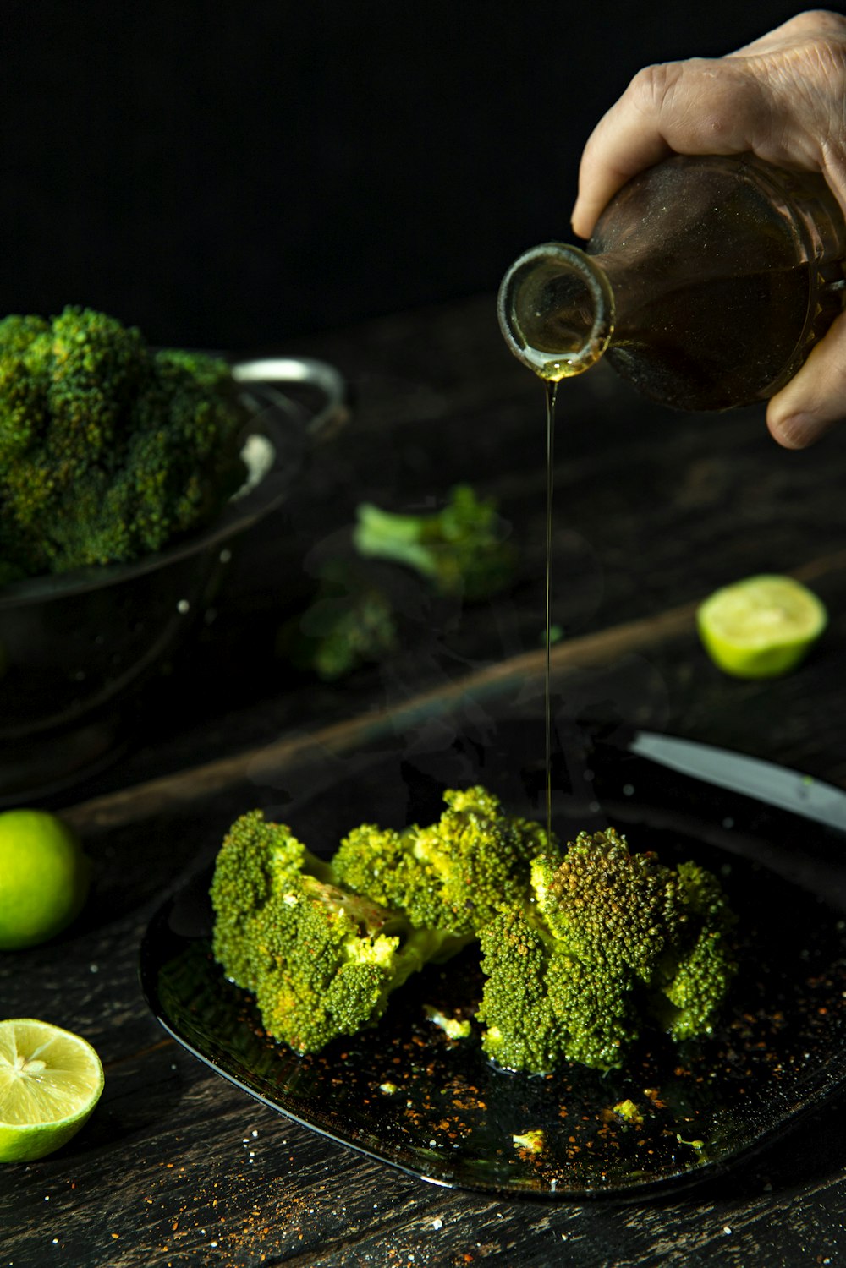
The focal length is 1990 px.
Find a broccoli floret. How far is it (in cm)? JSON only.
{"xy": [602, 958], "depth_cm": 52.9}
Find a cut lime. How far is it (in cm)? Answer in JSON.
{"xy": [760, 625], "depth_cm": 72.9}
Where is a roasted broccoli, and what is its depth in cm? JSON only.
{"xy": [307, 937], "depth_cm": 54.9}
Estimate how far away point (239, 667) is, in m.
0.74
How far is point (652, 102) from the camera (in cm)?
56.1
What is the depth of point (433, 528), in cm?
79.8
